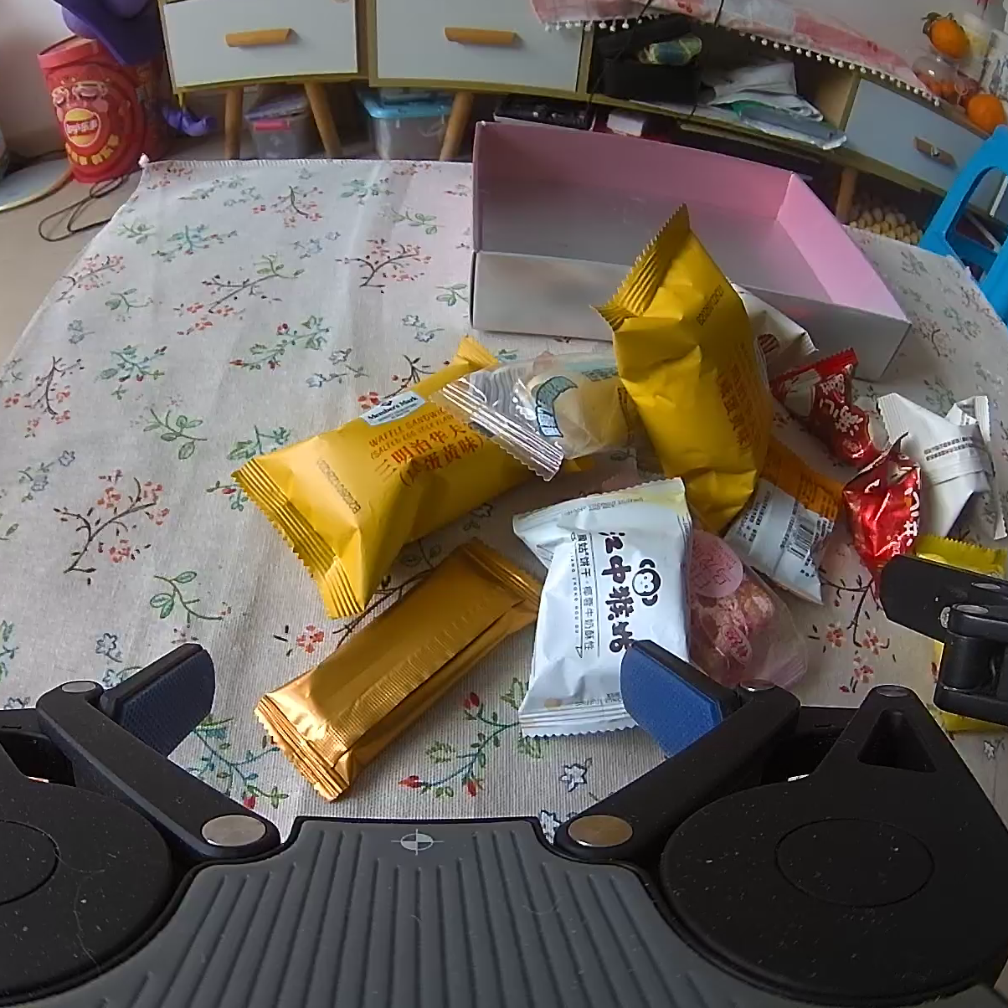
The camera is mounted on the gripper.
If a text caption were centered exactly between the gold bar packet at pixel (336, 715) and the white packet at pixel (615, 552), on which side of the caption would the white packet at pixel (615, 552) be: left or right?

Right

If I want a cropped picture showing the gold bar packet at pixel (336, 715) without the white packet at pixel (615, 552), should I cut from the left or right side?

Right

